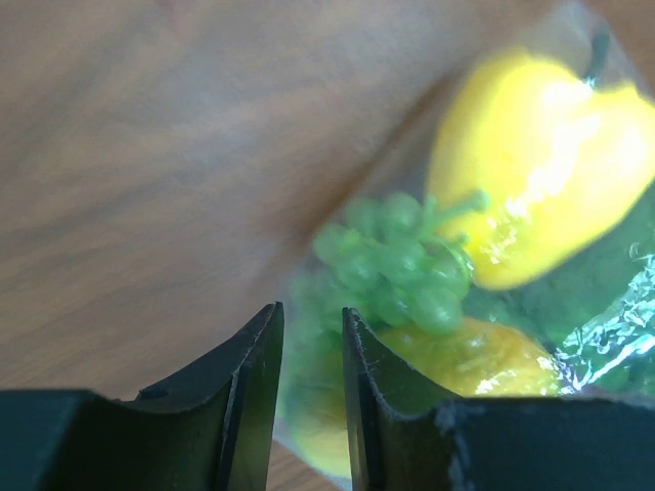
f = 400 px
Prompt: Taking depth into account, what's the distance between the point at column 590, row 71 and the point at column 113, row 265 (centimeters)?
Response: Roughly 26.1 centimeters in a straight line.

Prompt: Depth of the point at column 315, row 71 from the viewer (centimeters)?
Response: I'd say 18.6 centimeters.

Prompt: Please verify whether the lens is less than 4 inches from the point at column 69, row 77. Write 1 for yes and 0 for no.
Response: 0

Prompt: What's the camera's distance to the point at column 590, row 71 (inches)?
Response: The camera is 7.5 inches from the point at column 590, row 71.

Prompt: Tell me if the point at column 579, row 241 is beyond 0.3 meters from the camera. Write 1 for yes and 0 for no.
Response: 0

